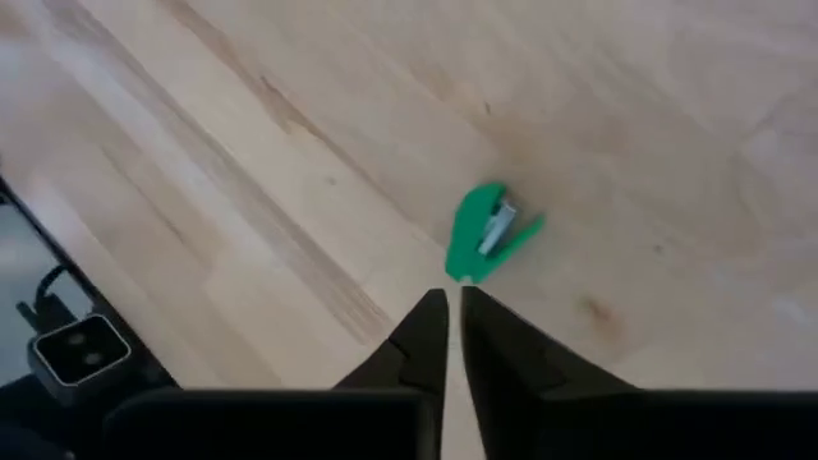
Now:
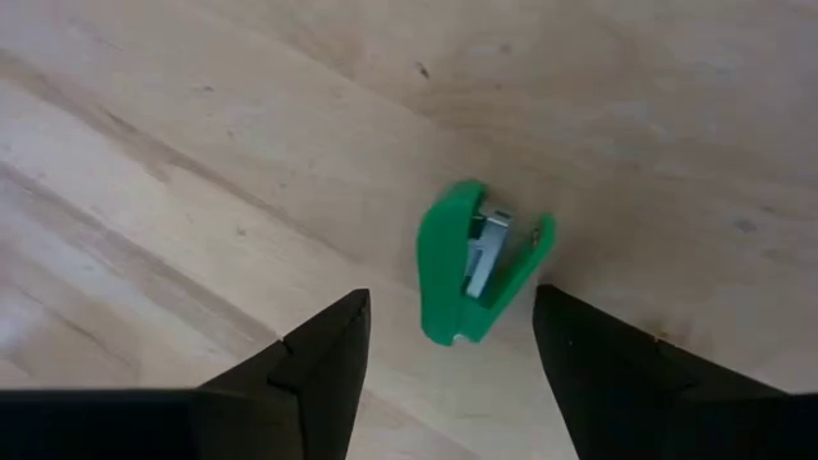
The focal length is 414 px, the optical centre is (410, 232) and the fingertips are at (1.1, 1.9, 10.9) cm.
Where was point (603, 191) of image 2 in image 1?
[578, 205]
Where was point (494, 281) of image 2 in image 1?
[497, 246]
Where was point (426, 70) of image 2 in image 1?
[489, 109]
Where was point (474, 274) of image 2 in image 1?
[486, 238]
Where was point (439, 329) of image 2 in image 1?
[455, 270]
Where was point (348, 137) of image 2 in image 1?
[427, 134]
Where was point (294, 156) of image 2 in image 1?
[385, 137]
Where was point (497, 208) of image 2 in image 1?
[511, 200]
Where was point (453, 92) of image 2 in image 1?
[503, 123]
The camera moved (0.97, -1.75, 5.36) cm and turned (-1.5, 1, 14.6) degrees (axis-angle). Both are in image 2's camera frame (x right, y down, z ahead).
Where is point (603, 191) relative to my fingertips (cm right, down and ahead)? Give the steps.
Same point in image 1: (578, 205)
Lens distortion: small
Corrected for the turn = (578, 205) rotated by (1.5, -1, -14.6) degrees = (557, 154)
Shift in x = 557 - 603 = -46 px
Pixels from centre = 557 - 410 = 147 px
Depth = (focal length · move right - pixels from centre · move ahead) / shift = (414 · 0.97 - 147 · 5.36) / (-46) = (401.58 - 787.92) / (-46) = -386.34 / (-46) = 8.4 cm
Right of the camera = (x - centre x) · depth / focal length = (603 - 410) · 8.4 / 414 = 3.9 cm
Down from the camera = (y - centre y) · depth / focal length = (191 - 232) · 8.4 / 414 = -0.8 cm
Offset = (right, down, depth) - fingertips = (3.9, -0.8, 8.4) - (1.1, 1.9, 10.9) = (2.8, -2.7, -2.5) cm
Between the fingers? no
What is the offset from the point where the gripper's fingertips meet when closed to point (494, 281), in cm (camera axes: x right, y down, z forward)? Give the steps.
Same point in image 1: (497, 246)
Lens distortion: small
Corrected for the turn = (497, 246) rotated by (1.5, -1, -14.6) degrees = (489, 214)
Shift in y = 214 - 281 = -67 px
Pixels from centre = 214 - 232 = -18 px
Depth = (focal length · move down - pixels from centre · move ahead) / shift = (414 · (-1.75) - (-18) · 5.36) / (-67) = (-724.5 - (-96.48)) / (-67) = -628.02 / (-67) = 9.4 cm
Right of the camera = (x - centre x) · depth / focal length = (494 - 410) · 9.4 / 414 = 1.9 cm
Down from the camera = (y - centre y) · depth / focal length = (281 - 232) · 9.4 / 414 = 1.1 cm
Offset = (right, down, depth) - fingertips = (1.9, 1.1, 9.4) - (1.1, 1.9, 10.9) = (0.8, -0.8, -1.5) cm
Between the fingers? maybe
